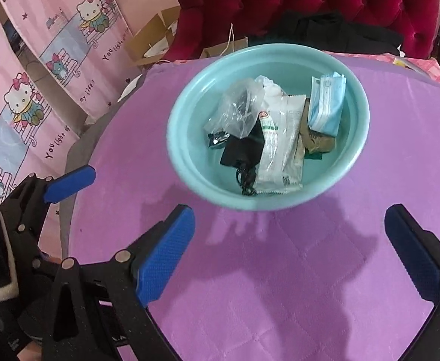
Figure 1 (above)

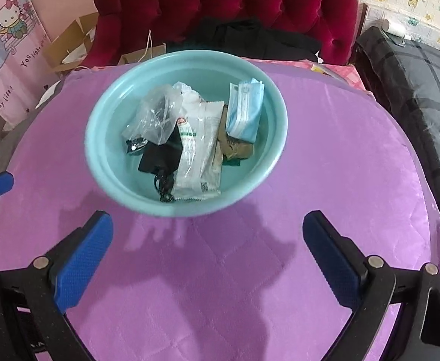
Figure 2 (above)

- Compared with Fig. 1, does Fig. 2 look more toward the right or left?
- right
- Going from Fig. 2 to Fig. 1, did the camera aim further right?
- no
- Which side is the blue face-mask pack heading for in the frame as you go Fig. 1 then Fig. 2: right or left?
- left
